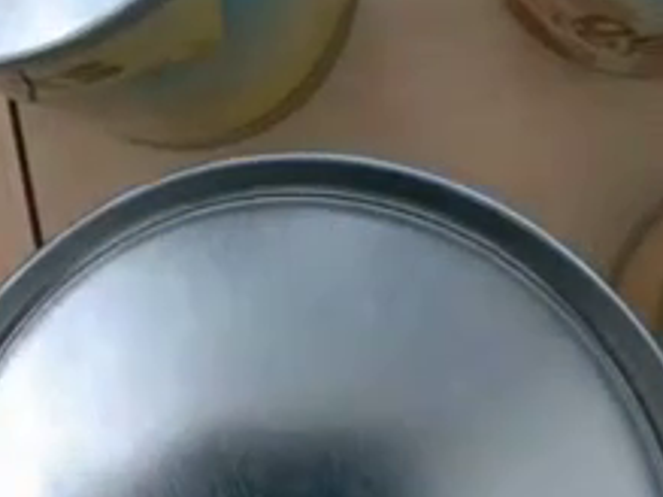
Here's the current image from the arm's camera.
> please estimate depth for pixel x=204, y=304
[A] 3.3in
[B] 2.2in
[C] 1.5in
A
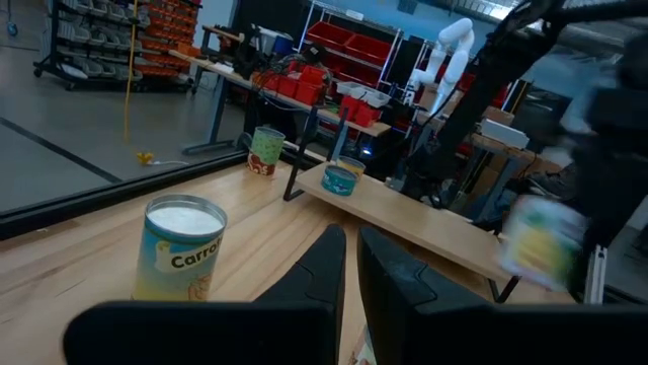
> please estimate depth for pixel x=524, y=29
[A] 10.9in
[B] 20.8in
B
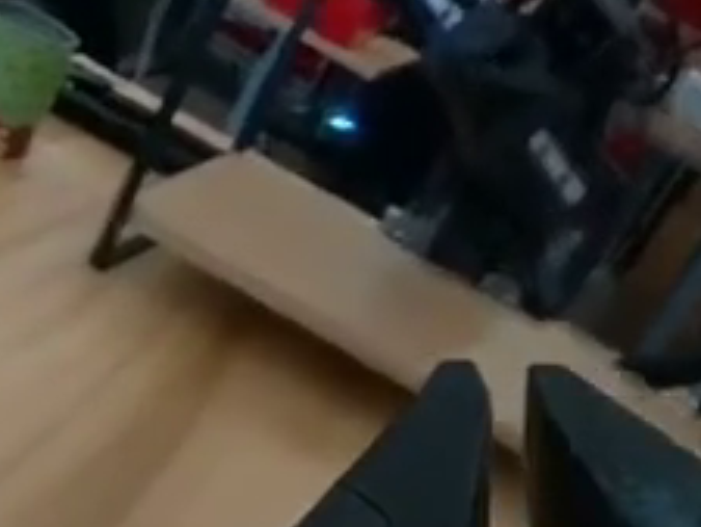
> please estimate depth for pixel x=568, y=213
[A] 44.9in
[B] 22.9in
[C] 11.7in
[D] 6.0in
B
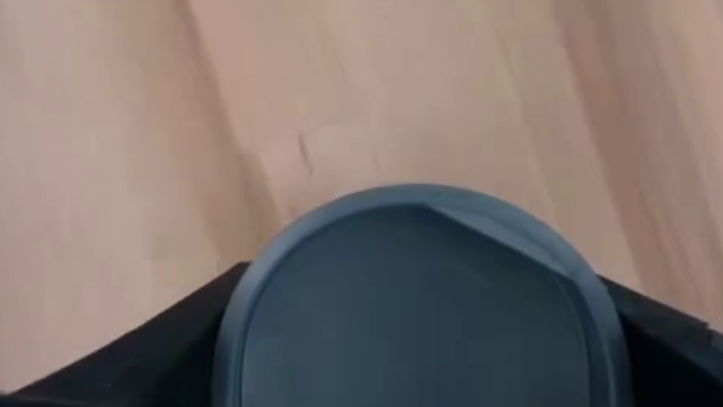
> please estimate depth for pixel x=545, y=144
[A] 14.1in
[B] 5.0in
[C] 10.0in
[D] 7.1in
D
